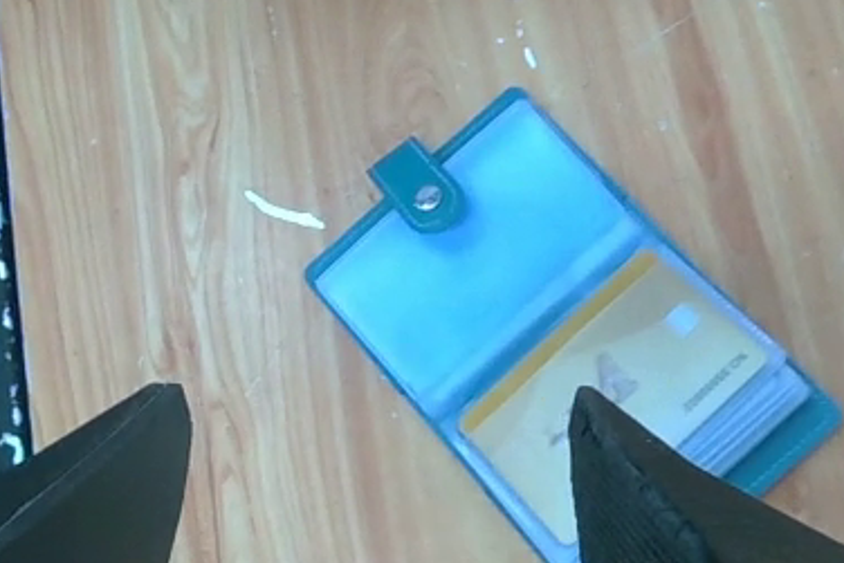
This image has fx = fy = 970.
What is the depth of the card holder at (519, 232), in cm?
32.0
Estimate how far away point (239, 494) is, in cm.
34.2
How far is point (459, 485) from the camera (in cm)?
32.8
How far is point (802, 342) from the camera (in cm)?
31.7
